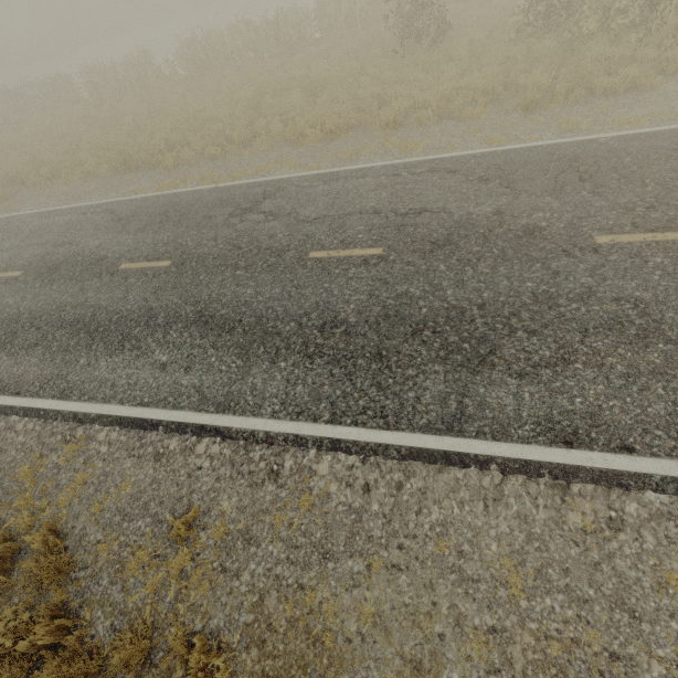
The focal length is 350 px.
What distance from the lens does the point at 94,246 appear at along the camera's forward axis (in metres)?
9.63

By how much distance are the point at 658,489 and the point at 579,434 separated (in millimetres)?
842

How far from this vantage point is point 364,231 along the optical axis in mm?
7297

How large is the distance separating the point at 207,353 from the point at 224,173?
7613mm

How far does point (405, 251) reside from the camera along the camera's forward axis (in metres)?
6.62

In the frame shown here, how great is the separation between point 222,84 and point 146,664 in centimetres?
2143

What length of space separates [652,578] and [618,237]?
4743mm

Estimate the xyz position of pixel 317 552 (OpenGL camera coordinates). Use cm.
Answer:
(-26, -252, -418)

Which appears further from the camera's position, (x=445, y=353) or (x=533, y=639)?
(x=445, y=353)

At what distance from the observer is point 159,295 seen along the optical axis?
7.57 m

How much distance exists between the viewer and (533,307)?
5.26m

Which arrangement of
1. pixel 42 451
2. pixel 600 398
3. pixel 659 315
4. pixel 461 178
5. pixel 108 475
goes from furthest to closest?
pixel 461 178, pixel 42 451, pixel 108 475, pixel 659 315, pixel 600 398

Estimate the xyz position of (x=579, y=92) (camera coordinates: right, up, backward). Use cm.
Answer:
(609, 627, -899)

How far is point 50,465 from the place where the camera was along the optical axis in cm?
582

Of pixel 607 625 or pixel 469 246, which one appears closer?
pixel 607 625

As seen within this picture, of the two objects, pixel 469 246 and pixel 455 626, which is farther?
pixel 469 246

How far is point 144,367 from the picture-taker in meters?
6.43

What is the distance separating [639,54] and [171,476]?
46.2 ft

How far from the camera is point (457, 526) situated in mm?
4028

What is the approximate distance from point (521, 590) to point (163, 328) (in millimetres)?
6809

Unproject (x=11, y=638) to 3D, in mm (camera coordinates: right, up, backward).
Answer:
(-3834, -3508, -4124)

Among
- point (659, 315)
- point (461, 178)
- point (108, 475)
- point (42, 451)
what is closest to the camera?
point (659, 315)
